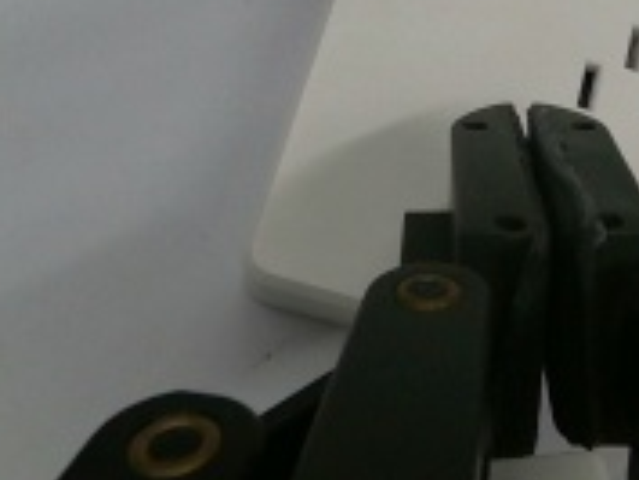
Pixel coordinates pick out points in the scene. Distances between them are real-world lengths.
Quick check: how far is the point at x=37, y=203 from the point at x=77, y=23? Approximately 32 millimeters
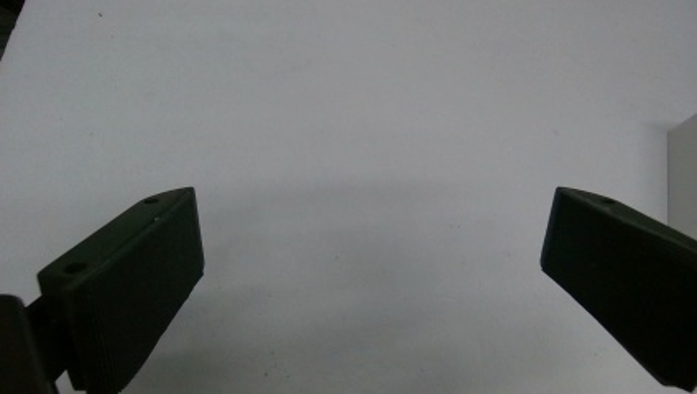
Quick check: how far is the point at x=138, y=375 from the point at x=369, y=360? Approximately 66 millimeters
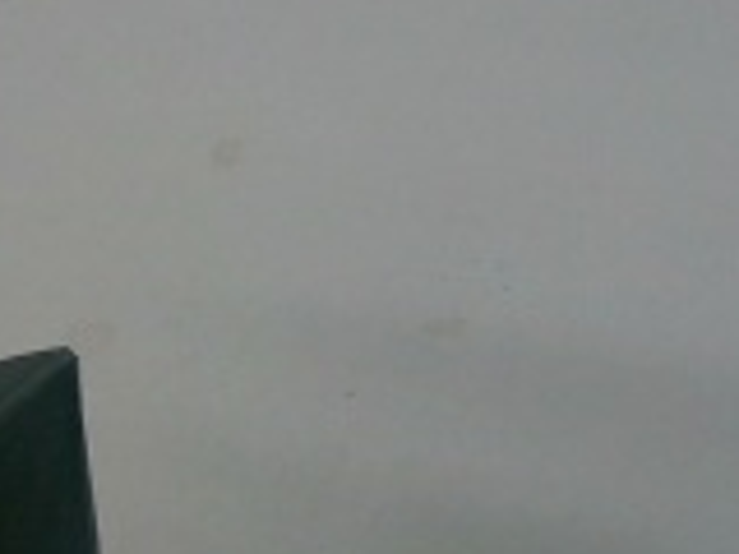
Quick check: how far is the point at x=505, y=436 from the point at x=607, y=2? Approximately 97 millimeters
